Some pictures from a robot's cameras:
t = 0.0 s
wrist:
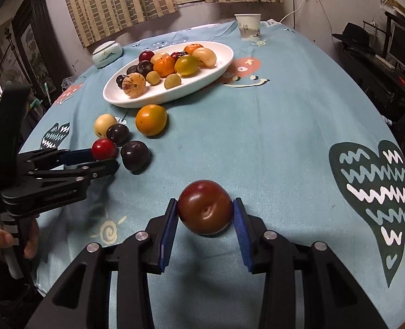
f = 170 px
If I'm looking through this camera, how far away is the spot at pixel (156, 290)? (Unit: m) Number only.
0.105
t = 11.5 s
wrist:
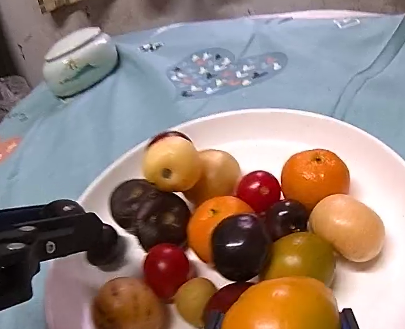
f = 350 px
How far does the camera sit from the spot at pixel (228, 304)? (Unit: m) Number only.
0.157
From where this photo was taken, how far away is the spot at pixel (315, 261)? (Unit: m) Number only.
0.166
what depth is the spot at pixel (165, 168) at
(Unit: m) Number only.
0.223
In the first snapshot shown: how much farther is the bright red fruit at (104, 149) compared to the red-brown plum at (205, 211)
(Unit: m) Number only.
0.073
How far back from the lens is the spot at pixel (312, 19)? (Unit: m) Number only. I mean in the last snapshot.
0.524
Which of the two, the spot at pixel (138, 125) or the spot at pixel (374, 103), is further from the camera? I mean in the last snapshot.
spot at pixel (138, 125)
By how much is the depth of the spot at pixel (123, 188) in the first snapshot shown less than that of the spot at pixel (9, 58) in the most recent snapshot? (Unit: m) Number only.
1.355
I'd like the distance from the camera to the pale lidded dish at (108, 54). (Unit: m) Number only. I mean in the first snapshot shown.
0.502
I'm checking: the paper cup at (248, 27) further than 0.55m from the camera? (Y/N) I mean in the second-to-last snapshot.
N
